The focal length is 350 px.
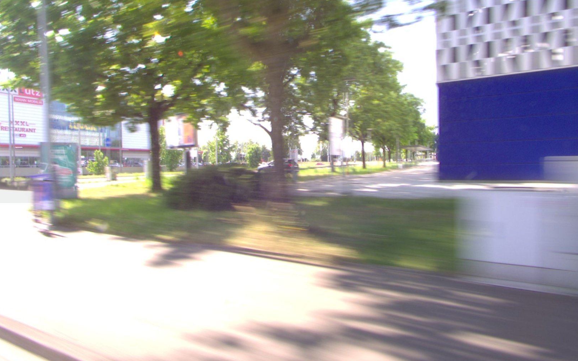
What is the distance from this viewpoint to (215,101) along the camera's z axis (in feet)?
63.6

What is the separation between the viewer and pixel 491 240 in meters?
4.09

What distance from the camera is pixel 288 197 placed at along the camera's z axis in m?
6.13

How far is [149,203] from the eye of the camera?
12.2 metres

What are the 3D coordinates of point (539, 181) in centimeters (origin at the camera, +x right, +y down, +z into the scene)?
(1118, 5, 1600)

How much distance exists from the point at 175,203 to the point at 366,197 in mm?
6092

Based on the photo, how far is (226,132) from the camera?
20.7 meters

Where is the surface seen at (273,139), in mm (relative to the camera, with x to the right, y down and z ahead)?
(-272, -695, 6124)

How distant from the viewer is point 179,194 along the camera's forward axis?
10494 mm

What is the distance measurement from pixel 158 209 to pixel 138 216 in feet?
4.12

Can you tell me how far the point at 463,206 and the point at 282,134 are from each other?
5.74m

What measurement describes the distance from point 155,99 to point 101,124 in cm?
260

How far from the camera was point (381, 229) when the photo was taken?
6.70m

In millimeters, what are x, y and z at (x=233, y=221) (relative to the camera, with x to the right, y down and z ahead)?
(-1342, 938, 8466)

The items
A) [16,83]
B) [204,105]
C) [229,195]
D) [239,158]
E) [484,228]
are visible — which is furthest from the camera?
[204,105]

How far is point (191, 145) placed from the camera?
2872cm

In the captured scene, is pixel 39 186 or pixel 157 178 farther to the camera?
pixel 157 178

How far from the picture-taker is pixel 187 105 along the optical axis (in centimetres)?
1685

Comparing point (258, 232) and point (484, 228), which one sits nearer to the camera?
point (484, 228)

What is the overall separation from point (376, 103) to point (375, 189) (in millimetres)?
31240

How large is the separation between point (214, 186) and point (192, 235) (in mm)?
3566

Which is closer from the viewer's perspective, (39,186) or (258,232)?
(258,232)

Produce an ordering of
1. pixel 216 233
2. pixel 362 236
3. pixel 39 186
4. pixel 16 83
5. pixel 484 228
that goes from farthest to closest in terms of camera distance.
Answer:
pixel 16 83, pixel 39 186, pixel 216 233, pixel 362 236, pixel 484 228
